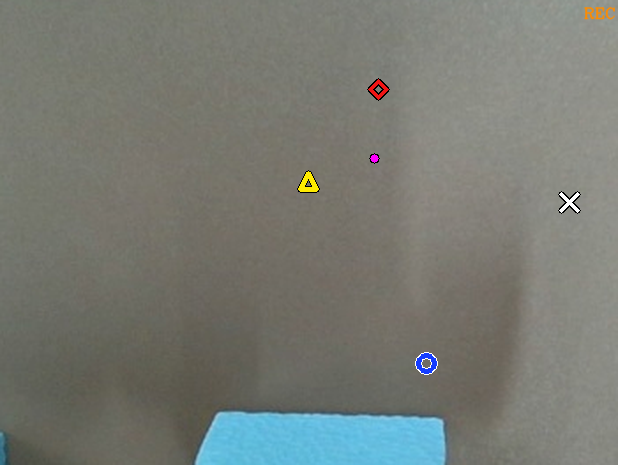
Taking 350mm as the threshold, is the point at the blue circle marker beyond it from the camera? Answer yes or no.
no
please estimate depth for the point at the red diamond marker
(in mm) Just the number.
177
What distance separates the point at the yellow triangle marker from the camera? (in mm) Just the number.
180
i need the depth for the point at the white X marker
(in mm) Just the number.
172
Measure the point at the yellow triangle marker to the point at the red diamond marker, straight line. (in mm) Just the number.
29
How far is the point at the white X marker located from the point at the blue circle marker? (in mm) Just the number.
56
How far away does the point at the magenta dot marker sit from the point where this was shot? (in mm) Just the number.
178
